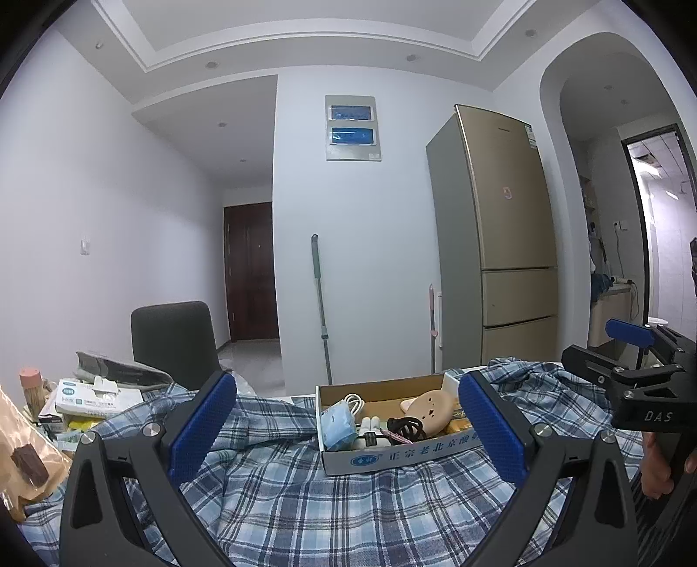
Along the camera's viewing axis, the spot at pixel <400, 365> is one hundred fifty-two centimetres out.
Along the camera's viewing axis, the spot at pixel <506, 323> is one hundred six centimetres out.
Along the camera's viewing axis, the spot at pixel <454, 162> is one hundred fifteen centimetres out.
